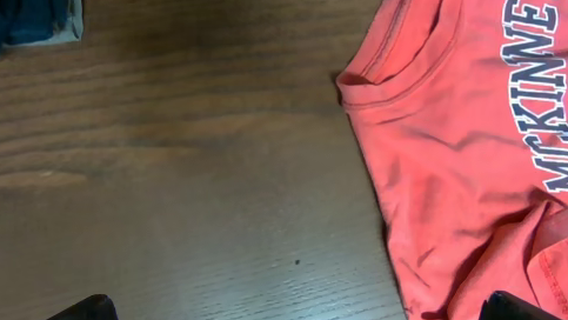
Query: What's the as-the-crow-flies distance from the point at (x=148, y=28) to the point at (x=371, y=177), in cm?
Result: 18.5cm
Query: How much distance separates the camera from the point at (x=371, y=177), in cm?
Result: 27.5cm
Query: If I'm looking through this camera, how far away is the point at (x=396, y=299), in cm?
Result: 27.2cm
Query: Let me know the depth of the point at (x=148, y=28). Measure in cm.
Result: 26.7cm
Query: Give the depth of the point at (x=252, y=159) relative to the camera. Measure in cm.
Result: 26.8cm
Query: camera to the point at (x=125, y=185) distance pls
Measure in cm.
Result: 26.0cm
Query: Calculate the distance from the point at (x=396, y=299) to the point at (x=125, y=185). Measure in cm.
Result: 20.7cm
